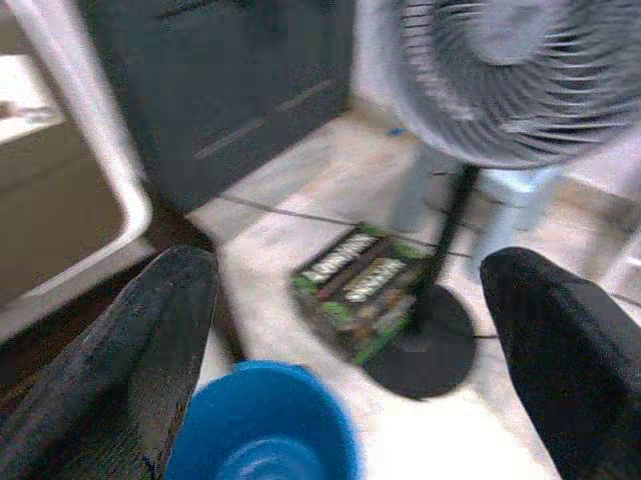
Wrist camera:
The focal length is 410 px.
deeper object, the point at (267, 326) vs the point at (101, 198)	The point at (267, 326)
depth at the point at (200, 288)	0.088 metres
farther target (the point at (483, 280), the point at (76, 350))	The point at (483, 280)
